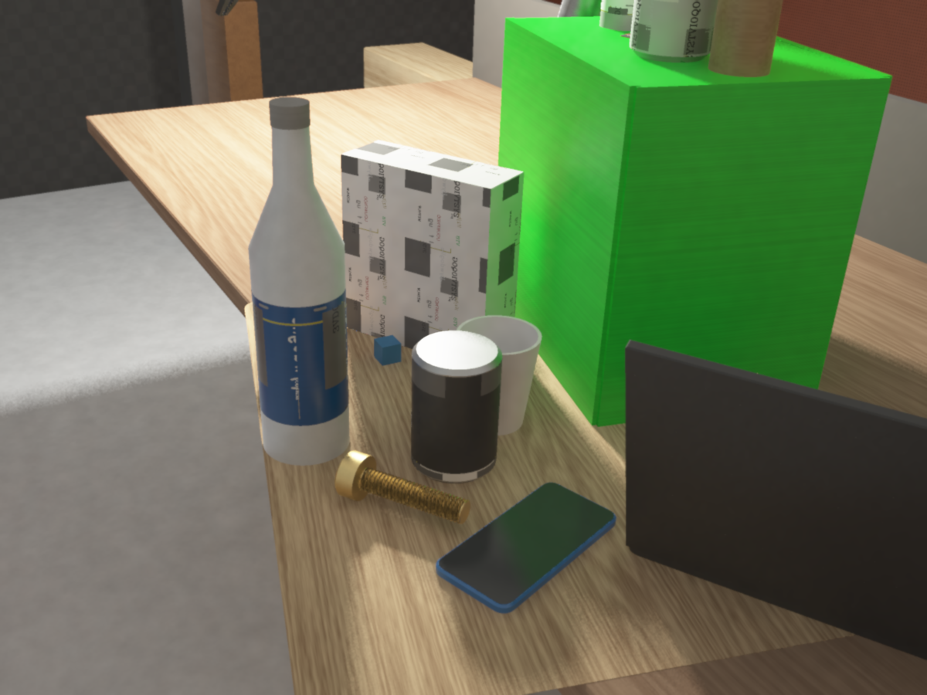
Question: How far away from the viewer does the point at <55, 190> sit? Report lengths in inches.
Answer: Its depth is about 148.3 inches.

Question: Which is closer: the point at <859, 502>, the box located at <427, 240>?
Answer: It's the point at <859, 502>.

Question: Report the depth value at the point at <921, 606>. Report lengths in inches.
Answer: The depth is 24.4 inches.

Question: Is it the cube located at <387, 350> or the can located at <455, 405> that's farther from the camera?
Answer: That's the cube.

